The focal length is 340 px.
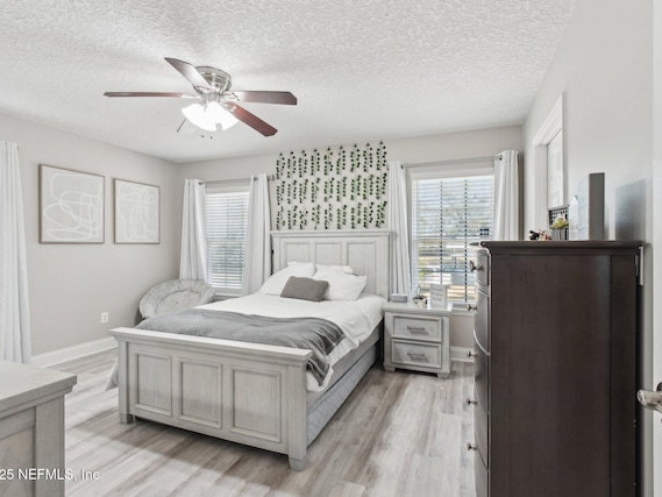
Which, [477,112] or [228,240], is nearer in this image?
[477,112]

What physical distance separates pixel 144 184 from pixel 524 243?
192 inches

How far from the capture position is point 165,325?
250 centimetres

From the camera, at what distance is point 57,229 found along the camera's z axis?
12.3ft

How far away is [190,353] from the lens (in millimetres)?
2274

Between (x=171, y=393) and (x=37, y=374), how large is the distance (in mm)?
1513

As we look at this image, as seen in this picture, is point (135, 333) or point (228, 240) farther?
point (228, 240)

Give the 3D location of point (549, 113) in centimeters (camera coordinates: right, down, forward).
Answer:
(150, -92, 227)

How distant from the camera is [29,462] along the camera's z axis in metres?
0.91

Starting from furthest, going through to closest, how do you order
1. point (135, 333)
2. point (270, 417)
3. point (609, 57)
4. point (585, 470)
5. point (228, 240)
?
point (228, 240), point (135, 333), point (270, 417), point (609, 57), point (585, 470)

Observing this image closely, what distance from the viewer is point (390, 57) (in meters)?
2.26

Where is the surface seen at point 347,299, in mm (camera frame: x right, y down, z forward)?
(175, 535, 3549)

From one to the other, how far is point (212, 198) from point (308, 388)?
12.8 ft

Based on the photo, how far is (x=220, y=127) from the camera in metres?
2.56

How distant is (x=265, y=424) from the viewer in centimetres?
207

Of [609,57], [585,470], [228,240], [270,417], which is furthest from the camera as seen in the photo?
[228,240]

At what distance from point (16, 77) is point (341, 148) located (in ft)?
9.72

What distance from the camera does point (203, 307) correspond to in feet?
10.0

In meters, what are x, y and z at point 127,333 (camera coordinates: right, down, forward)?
(-1.43, 0.60, 2.45)

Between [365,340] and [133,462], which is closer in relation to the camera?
[133,462]

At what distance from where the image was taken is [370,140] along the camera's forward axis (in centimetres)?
407

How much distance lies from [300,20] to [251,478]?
2.57 metres

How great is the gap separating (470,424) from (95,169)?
4.72m
